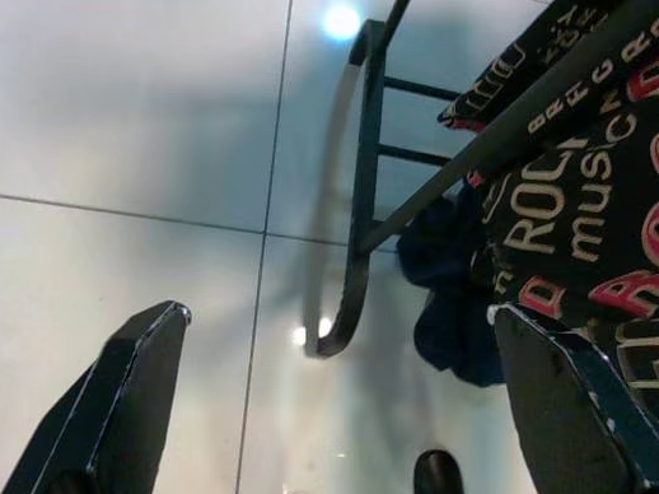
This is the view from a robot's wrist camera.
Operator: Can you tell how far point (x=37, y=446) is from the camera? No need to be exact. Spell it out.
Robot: seven centimetres
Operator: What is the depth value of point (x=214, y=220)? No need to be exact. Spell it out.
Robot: sixty-five centimetres
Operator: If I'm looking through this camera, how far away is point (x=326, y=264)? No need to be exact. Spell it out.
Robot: sixty-eight centimetres
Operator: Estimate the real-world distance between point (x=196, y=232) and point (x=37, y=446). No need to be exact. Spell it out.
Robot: fifty-nine centimetres
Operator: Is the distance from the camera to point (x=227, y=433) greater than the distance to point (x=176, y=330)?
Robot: yes
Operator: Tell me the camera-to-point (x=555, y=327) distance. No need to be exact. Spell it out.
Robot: nine centimetres
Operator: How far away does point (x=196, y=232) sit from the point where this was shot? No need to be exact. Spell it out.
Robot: sixty-five centimetres
